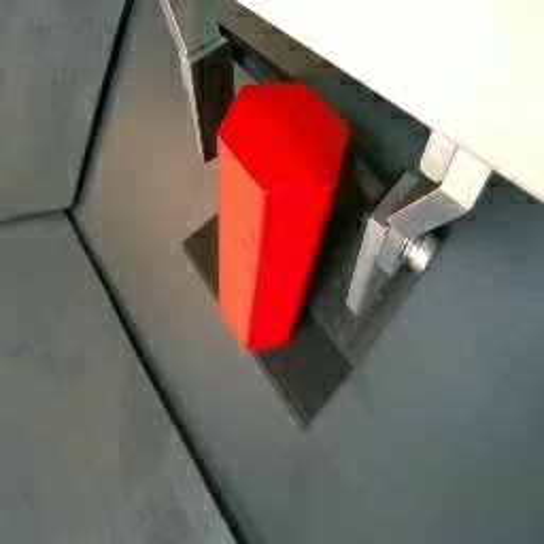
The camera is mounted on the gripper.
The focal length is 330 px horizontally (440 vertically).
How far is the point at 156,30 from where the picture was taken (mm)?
approx. 273 millimeters
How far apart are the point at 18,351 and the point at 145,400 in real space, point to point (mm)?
approx. 133 millimeters
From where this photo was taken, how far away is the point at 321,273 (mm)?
approx. 203 millimeters
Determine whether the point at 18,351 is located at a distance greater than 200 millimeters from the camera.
yes
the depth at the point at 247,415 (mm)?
approx. 253 millimeters
